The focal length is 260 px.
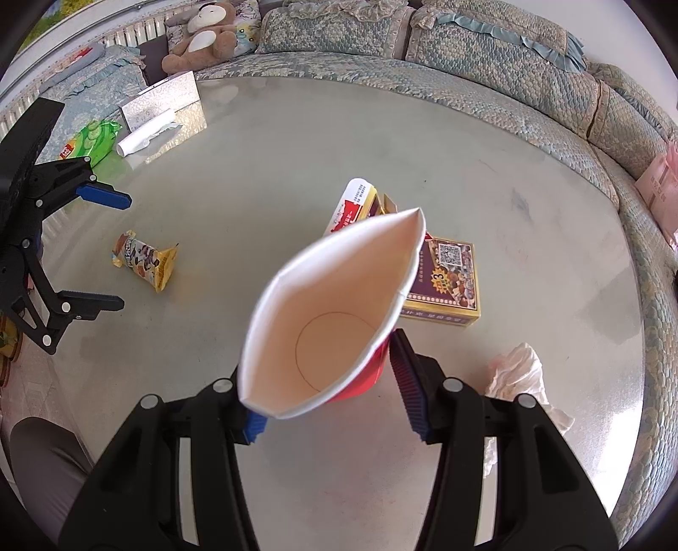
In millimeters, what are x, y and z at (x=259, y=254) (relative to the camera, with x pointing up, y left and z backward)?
(14, 62, -195)

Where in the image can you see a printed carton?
(445,279)

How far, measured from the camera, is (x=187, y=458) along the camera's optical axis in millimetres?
110

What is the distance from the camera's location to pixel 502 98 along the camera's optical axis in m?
0.704

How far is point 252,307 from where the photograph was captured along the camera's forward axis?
0.170 m

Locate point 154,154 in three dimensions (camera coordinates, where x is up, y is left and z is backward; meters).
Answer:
(0.190, 0.299, -0.309)

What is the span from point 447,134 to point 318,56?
3.432ft

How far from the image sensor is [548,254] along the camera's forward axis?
19.6 centimetres

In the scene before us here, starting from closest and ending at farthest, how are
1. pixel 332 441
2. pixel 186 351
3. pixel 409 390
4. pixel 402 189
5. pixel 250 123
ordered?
pixel 409 390 < pixel 332 441 < pixel 186 351 < pixel 402 189 < pixel 250 123

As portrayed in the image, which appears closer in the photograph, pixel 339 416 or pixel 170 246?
pixel 339 416

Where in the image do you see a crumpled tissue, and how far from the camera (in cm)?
(519, 369), 11.4 cm

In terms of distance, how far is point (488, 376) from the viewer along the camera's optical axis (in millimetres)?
141

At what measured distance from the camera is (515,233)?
0.209 m

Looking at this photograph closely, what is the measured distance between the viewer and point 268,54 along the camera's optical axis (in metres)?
1.069

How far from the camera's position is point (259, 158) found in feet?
0.891

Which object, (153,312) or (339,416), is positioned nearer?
(339,416)

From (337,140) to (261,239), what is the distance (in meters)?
0.172

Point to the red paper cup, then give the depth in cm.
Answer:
[322, 314], 10.2 cm

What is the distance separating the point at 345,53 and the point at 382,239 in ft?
4.560

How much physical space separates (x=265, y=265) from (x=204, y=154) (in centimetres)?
21.8
